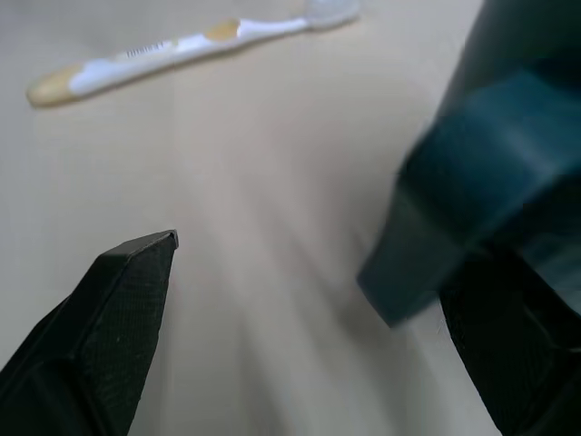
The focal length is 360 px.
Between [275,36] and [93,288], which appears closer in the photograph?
[93,288]

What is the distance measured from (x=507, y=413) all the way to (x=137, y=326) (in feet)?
0.240

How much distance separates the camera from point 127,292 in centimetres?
6.9

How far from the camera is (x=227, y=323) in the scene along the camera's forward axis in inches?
4.59

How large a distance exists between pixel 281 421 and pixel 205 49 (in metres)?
0.182

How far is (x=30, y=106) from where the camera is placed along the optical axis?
189mm

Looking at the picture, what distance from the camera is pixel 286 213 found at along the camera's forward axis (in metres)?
0.142

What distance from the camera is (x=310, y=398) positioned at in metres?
0.104

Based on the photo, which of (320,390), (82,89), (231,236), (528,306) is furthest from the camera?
(82,89)

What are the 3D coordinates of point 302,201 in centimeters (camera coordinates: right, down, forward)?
(0.7, -0.7, 14.4)

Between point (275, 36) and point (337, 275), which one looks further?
point (275, 36)

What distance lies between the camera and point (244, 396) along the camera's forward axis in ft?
0.342

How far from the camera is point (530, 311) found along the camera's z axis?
0.062m

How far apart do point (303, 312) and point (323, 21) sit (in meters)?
0.179

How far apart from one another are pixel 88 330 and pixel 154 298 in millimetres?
27

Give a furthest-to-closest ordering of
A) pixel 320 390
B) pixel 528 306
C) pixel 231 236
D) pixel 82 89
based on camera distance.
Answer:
pixel 82 89 → pixel 231 236 → pixel 320 390 → pixel 528 306

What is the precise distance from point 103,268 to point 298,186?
0.301 ft

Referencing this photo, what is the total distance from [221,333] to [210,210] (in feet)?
0.167

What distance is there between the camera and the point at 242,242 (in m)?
0.135

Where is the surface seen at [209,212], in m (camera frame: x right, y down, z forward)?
(-0.030, -0.002, 0.144)

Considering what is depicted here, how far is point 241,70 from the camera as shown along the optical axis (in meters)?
0.198

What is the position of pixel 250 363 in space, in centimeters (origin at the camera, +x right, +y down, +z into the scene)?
(-1.1, 4.5, 11.0)

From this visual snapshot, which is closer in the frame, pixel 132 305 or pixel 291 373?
pixel 132 305
